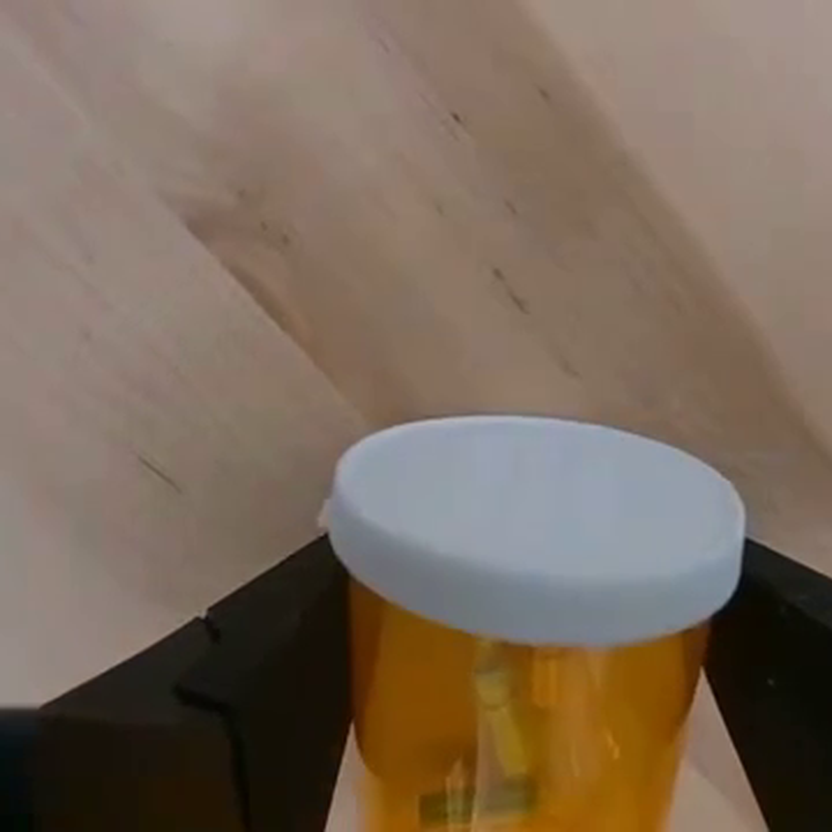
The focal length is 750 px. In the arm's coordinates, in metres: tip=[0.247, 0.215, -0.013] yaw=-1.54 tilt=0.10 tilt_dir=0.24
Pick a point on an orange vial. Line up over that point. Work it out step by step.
Orange vial: at (521, 685)
Where the gripper would land: (538, 543)
Gap right in the image ≈ -0.004 m
Gap up in the image ≈ 0.001 m
Image right, in the arm's axes = (cos(yaw), sin(yaw)) = (cos(-1.54), sin(-1.54)) = (0.031, -1.000)
Image up, in the arm's axes = (-sin(yaw), cos(yaw)) = (1.000, 0.031)
Move = gap right · image right + gap up · image up = -0.004 · (0.031, -1.000) + 0.001 · (1.000, 0.031) = (0.001, 0.004) m
Target = tip + move = (0.247, 0.215) + (0.001, 0.004) = (0.248, 0.219) m
Distance to move = √(0.001² + 0.004²) = 0.004 m
Lined up before moving (within 0.02 m)? 0.004 < 0.02, so yes
